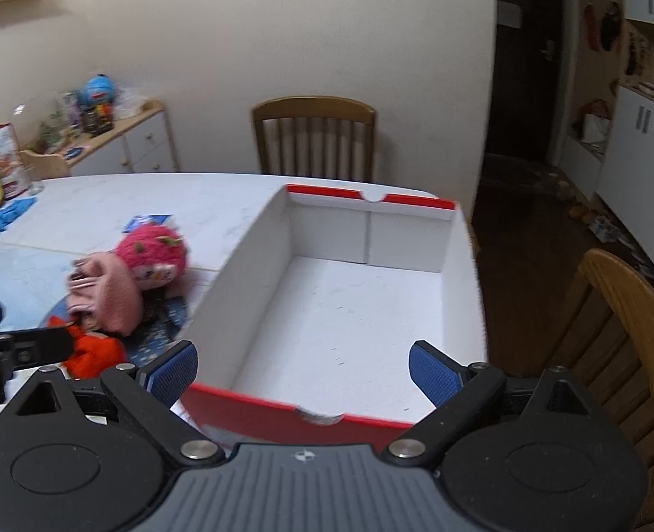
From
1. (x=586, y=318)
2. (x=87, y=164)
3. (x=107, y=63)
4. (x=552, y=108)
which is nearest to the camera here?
(x=586, y=318)

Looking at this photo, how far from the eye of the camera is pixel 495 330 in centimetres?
132.9

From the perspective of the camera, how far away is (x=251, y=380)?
328 mm

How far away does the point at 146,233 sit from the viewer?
0.376 meters

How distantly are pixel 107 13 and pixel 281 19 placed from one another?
30.96 inches

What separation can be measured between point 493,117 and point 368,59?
1926 mm

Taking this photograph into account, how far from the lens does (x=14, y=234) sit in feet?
1.896

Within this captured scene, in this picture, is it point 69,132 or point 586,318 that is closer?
point 586,318

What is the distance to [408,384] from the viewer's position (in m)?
0.319

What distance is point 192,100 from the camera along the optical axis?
4.084 ft

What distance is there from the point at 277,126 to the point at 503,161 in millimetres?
2223

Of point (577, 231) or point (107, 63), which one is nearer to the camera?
point (107, 63)

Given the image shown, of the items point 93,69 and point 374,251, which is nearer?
point 374,251

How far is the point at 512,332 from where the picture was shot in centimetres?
131.1

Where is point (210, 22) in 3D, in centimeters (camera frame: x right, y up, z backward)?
(-42.2, 90.3, -103.3)

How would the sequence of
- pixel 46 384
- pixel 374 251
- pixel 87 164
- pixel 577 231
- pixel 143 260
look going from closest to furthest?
1. pixel 46 384
2. pixel 143 260
3. pixel 374 251
4. pixel 87 164
5. pixel 577 231

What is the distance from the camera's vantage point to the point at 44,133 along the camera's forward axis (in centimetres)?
89.9

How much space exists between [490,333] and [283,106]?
46.52 inches

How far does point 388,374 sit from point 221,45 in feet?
4.199

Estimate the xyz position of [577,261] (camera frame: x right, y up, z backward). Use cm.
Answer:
(142.8, 1.8, -164.9)

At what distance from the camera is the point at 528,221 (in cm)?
197.2

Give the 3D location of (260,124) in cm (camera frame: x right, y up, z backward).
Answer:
(-23.4, 50.9, -118.6)

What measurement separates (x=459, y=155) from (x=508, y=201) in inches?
46.36
